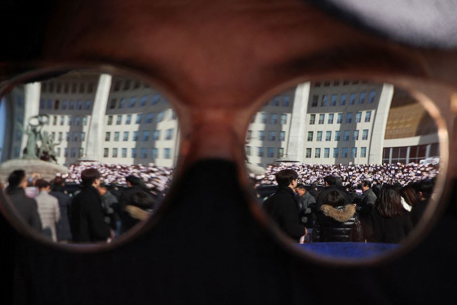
Can I get the width of the round eyeglass lens at 345,167?
approximately 5.0 cm
From this vantage point, how far off is the eyeglasses?
approximately 14.5 cm
